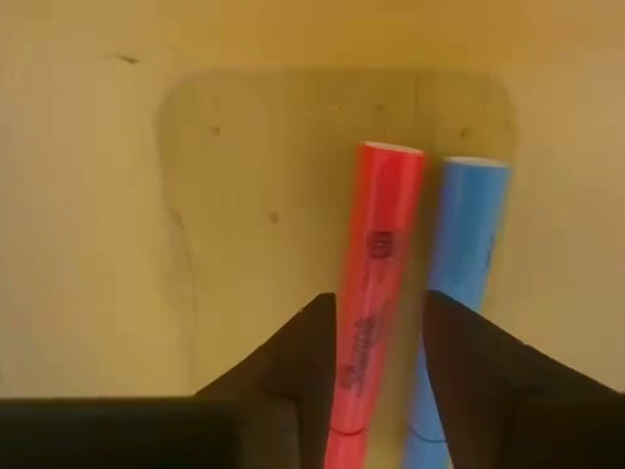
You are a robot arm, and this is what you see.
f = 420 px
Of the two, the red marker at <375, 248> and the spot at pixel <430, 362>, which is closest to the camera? spot at pixel <430, 362>
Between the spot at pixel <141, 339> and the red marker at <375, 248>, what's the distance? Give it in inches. 3.7
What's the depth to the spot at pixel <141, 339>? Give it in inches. 6.1
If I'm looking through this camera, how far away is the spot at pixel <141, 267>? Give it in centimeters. 14.5
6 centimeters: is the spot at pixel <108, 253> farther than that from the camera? Yes.
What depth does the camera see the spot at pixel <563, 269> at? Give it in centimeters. 13.8
